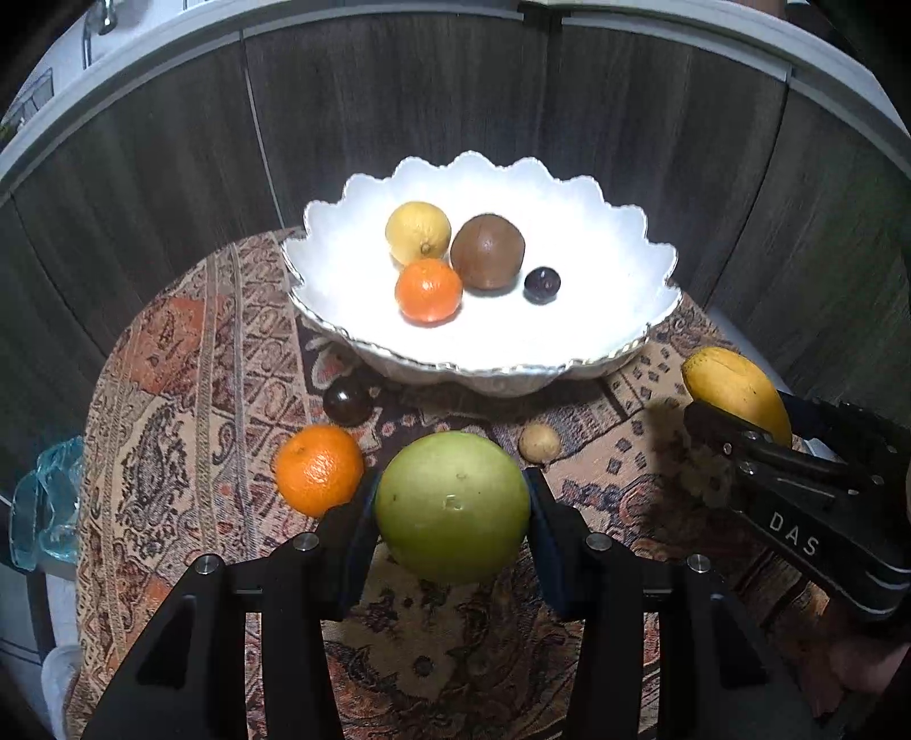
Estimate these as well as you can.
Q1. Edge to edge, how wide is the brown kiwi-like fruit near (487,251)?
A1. 5.4 centimeters.

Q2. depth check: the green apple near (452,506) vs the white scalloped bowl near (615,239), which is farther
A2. The white scalloped bowl.

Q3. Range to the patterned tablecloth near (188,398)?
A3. 21.0 centimeters.

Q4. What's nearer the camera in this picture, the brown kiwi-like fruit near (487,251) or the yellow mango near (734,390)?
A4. The yellow mango.

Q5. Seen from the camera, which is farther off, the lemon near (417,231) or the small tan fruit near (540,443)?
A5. The lemon.

